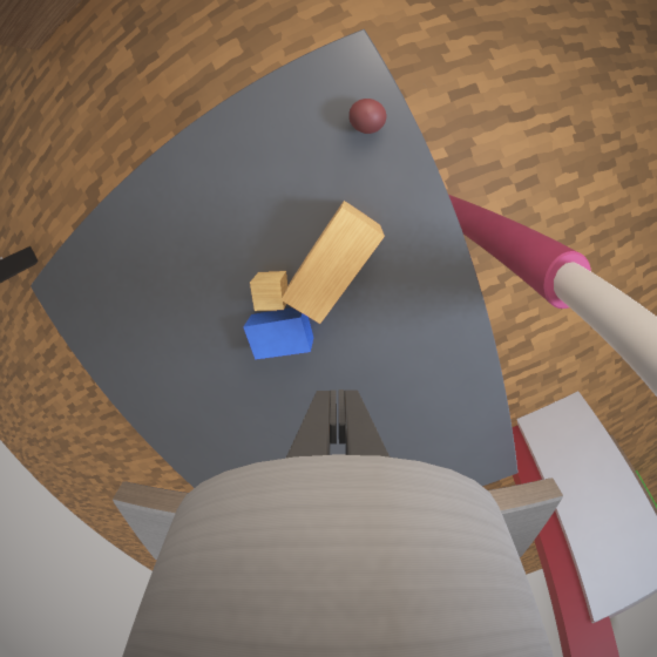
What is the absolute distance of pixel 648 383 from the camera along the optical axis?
202 mm

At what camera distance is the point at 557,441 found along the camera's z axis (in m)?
1.258

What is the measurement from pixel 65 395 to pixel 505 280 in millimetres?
2679

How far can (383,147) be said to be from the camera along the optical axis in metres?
0.354

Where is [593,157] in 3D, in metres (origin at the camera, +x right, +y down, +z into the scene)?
(1.046, -0.675, 0.890)

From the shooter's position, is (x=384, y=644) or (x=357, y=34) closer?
(x=384, y=644)

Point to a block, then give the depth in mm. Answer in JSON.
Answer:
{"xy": [333, 262], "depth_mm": 360}

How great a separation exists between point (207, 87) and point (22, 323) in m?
1.853

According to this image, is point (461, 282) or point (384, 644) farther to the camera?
point (461, 282)

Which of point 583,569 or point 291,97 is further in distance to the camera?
point 583,569

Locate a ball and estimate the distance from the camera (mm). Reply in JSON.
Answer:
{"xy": [367, 115], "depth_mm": 302}

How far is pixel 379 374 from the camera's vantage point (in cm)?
50.9

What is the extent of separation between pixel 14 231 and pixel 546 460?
3.005 m

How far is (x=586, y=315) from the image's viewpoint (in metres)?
0.317

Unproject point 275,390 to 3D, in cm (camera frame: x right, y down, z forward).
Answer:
(-8.9, 10.2, 54.0)

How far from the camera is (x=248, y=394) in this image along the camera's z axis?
0.551 metres

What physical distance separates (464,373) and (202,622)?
0.531 m

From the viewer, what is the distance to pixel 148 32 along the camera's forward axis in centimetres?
78.5

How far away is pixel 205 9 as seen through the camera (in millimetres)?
755
